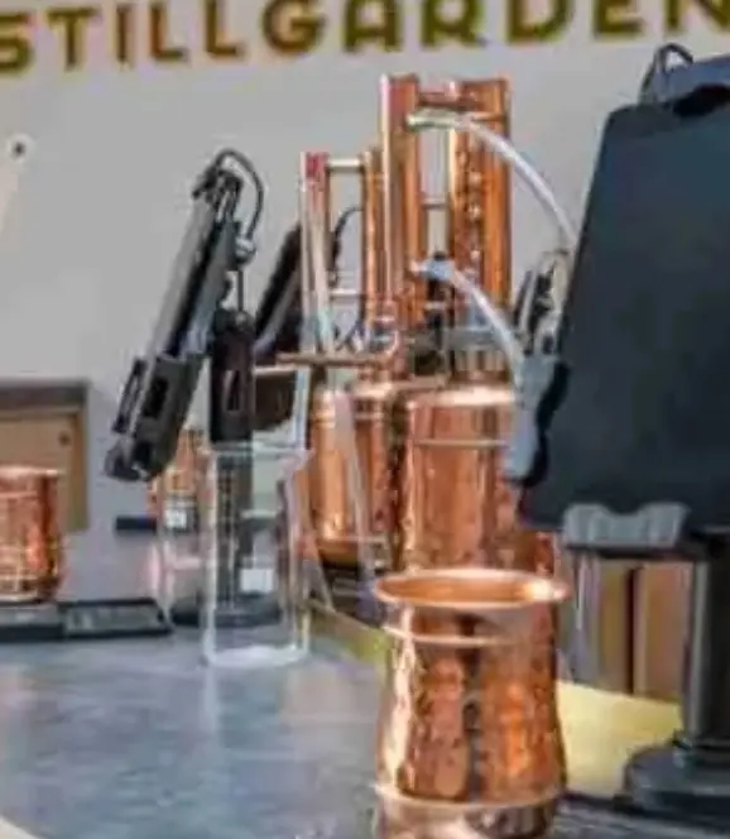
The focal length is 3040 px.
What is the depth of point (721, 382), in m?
1.693
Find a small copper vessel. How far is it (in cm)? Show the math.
Pixel: (469, 705)
Opposite edges: (466, 837), (474, 569)
Apparent size = √((474 − 466)² + (837 − 569)²) = 268 px
True size ≈ 14.3 cm
Depth = focal length × true size ÷ apparent size = 3040 × 14.3 ÷ 268 = 162.2 cm
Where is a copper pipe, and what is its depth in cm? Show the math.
Pixel: (400, 200)
Opposite edges: (398, 78), (403, 372)
Apparent size = √((403 − 398)² + (372 − 78)²) = 294 px
True size ≈ 23.8 cm
Depth = focal length × true size ÷ apparent size = 3040 × 23.8 ÷ 294 = 246.1 cm
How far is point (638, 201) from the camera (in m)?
1.758
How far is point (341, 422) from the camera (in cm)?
238.6
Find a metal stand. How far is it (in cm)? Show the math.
Pixel: (240, 476)
Opposite edges: (230, 626), (238, 272)
Apparent size = √((238 − 230)² + (626 − 272)²) = 354 px
True size ≈ 27.2 cm
Depth = focal length × true size ÷ apparent size = 3040 × 27.2 ÷ 354 = 233.6 cm
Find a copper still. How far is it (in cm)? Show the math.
Pixel: (398, 292)
Opposite edges: (334, 561), (451, 84)
Apparent size = √((451 − 334)² + (561 − 84)²) = 491 px
True size ≈ 40.0 cm
Depth = focal length × true size ÷ apparent size = 3040 × 40.0 ÷ 491 = 247.7 cm
